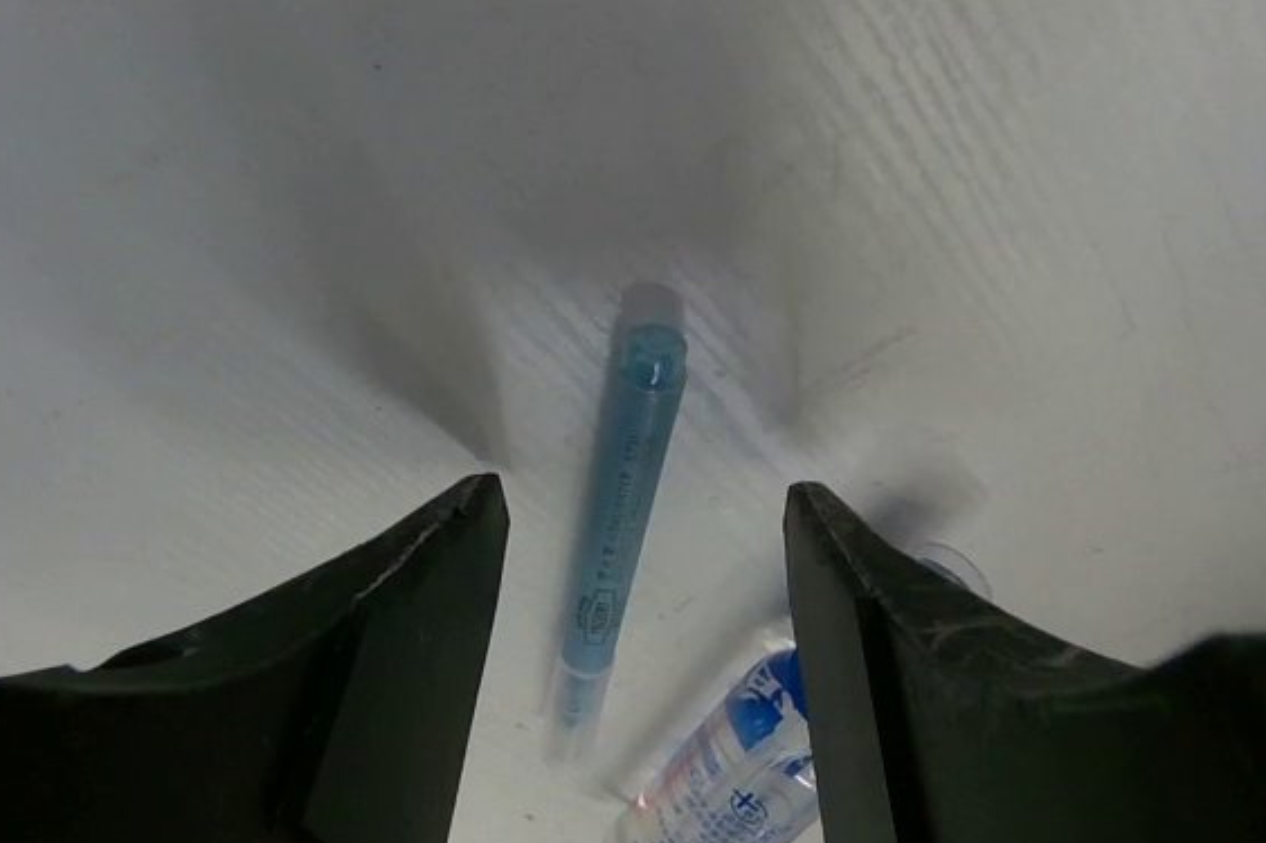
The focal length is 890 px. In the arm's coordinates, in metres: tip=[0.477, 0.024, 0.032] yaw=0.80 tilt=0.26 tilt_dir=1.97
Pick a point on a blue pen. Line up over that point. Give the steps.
Blue pen: at (648, 372)
Where the gripper would land: (639, 471)
Gap right in the picture ≈ 0.002 m
Gap up in the picture ≈ 0.020 m
Picture right, in the arm's axes = (cos(yaw), sin(yaw)) = (cos(0.80), sin(0.80)) = (0.697, 0.717)
Picture up, in the arm's axes = (-sin(yaw), cos(yaw)) = (-0.717, 0.697)
Move = gap right × picture right + gap up × picture up = 0.002 × (0.697, 0.717) + 0.020 × (-0.717, 0.697) = (-0.013, 0.015) m
New position = tip + move = (0.477, 0.024) + (-0.013, 0.015) = (0.464, 0.039) m
Distance to move = √((-0.013)² + 0.015²) = 0.01985 m
Lined up before moving (within 0.02 m)? 0.01985 < 0.02, so yes
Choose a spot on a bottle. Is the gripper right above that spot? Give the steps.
Bottle: at (731, 794)
Where the gripper would land: (639, 471)
Gap right in the picture ≈ 0.017 m
Gap up in the picture ≈ -0.082 m
Picture right, in the arm's axes = (cos(yaw), sin(yaw)) = (cos(0.80), sin(0.80)) = (0.697, 0.717)
Picture up, in the arm's axes = (-sin(yaw), cos(yaw)) = (-0.717, 0.697)
Move = gap right × picture right + gap up × picture up = 0.017 × (0.697, 0.717) + (-0.082) × (-0.717, 0.697) = (0.071, -0.045) m
New position = tip + move = (0.477, 0.024) + (0.071, -0.045) = (0.548, -0.021) m
Distance to move = √(0.071² + (-0.045)²) = 0.084 m
Lined up (within 0.02 m)? 0.084 ≥ 0.02, so no
